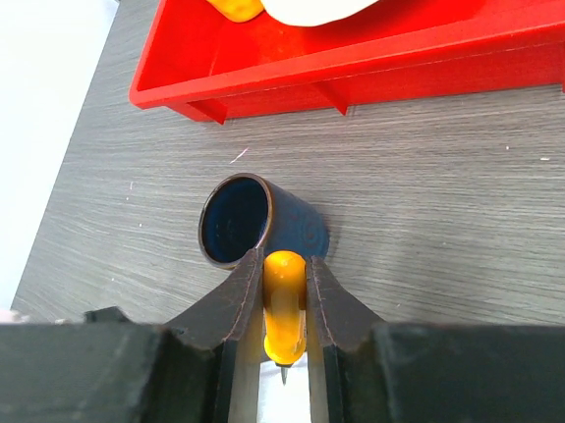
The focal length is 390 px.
Q: In this picture, how far from the camera is pixel (543,79)? I need it in metres. Leave out the unit.
A: 0.220
Q: Find the depth of pixel (491,262). I need it in metres. Leave out the unit.
A: 0.220
Q: Which sits further from the lens, pixel (170,113) or pixel (417,194)?
A: pixel (170,113)
